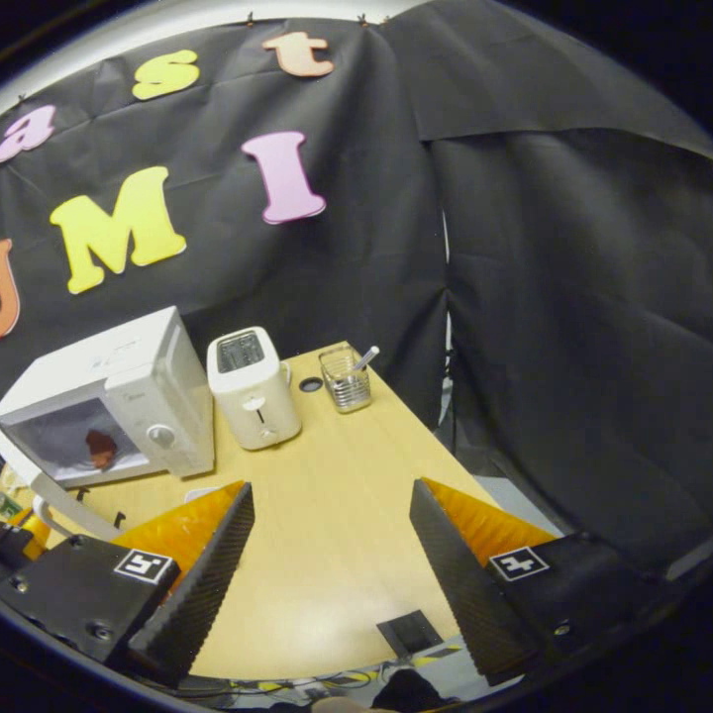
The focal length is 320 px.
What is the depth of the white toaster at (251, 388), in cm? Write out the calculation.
Actual size ≈ 12.8 cm
Edge pixels: (216, 401), (290, 376)
Size in the image = √((290 - 216)² + (401 - 376)²) = 78 px
Distance = focal length × actual size / size in the image = 320 × 12.8 / 78 = 52.5 cm
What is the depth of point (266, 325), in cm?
87.3
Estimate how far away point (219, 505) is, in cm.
11.8
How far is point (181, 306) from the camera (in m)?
0.78
